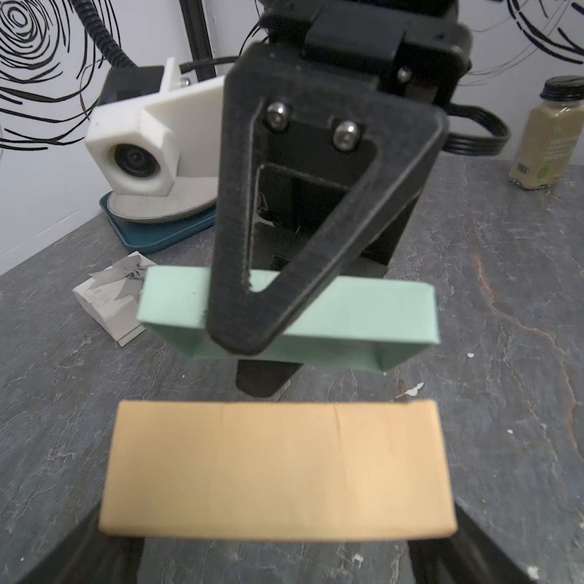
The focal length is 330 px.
measured depth of the mint-green lid seen at (365, 310) (inches) = 3
the mint-green lid seen at (365, 310) offset from gripper (L/R) (inches) = 1 right
